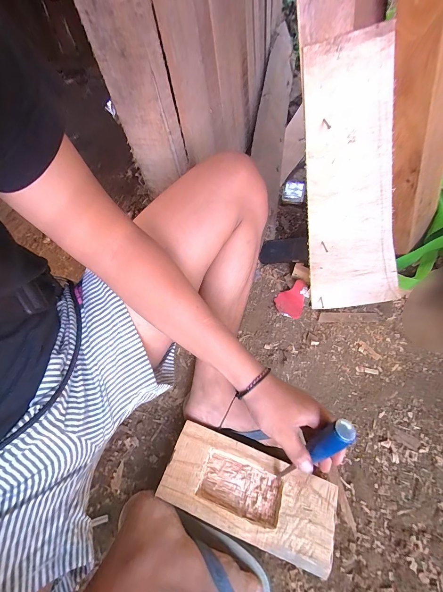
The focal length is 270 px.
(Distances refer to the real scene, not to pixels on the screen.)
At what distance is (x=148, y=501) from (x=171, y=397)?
18.4 cm

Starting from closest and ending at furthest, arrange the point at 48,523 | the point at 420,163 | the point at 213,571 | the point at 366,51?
the point at 48,523
the point at 366,51
the point at 213,571
the point at 420,163

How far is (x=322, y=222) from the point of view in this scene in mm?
486

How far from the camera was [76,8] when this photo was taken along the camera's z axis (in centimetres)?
38.0

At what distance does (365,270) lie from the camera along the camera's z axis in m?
0.561

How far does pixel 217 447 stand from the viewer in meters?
0.456

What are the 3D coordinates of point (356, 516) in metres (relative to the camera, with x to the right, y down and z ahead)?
(0.224, 0.364, 0.451)

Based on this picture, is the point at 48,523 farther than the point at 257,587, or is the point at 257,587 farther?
the point at 257,587

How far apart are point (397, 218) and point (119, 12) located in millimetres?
644

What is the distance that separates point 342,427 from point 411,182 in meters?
0.540

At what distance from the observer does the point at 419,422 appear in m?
0.516

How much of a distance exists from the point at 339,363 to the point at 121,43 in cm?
67.5

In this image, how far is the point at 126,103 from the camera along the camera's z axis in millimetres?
467

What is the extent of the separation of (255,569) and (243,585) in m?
0.027

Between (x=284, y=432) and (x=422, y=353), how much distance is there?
465 millimetres

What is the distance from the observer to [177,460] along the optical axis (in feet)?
1.451

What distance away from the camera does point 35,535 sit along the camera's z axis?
0.893 feet

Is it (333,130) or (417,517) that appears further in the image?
(417,517)

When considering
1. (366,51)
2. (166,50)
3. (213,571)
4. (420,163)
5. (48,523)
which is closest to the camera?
(48,523)

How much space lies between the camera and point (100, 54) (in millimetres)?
416

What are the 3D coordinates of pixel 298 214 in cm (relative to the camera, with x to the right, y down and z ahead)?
(23.0, -24.4, 82.1)

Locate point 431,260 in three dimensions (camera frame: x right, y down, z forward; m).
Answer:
(0.533, -0.089, 0.694)

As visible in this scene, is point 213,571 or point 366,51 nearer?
point 366,51
